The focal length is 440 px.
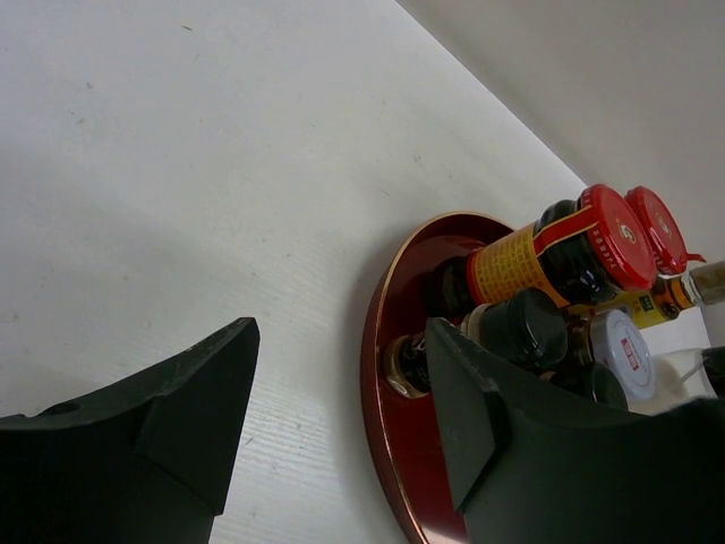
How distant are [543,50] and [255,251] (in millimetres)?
466

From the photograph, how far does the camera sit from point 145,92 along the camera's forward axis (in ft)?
0.833

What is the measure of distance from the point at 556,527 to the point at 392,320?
0.239 m

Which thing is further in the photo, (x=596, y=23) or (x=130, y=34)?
(x=596, y=23)

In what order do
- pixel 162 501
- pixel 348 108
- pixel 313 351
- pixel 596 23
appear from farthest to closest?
pixel 596 23 → pixel 348 108 → pixel 313 351 → pixel 162 501

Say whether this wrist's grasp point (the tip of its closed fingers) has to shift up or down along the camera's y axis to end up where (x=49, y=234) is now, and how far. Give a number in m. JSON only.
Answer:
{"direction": "up", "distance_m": 0.037}

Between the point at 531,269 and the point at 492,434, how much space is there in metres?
0.199

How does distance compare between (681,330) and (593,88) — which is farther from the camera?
(681,330)

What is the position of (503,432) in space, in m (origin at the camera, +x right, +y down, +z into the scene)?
(0.025, 0.026, 0.074)

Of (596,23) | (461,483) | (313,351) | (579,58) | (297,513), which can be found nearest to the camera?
(461,483)

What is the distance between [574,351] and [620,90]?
41.8 cm

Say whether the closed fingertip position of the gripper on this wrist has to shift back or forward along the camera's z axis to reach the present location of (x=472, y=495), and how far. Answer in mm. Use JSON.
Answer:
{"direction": "back", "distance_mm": 56}

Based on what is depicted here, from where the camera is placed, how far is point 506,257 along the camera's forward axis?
27.5cm

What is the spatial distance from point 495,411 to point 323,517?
0.603ft

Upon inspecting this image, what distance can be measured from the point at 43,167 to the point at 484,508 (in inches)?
9.13

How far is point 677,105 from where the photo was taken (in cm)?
53.9

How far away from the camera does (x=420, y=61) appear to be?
469mm

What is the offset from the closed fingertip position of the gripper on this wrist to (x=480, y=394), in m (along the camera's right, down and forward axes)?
(0.030, 0.006, -0.062)

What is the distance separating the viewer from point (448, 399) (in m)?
0.116

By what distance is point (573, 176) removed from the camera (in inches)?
24.44

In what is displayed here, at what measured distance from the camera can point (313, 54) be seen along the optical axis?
0.361m

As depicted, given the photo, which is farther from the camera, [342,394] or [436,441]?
[436,441]

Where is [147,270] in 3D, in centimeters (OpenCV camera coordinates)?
(-10.2, -0.4, 21.8)

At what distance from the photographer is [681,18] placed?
46.5 centimetres

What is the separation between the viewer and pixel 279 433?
22.9 centimetres

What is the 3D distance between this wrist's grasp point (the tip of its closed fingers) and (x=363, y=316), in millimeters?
143

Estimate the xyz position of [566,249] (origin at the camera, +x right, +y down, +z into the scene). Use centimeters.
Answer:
(11.7, -1.6, 24.2)
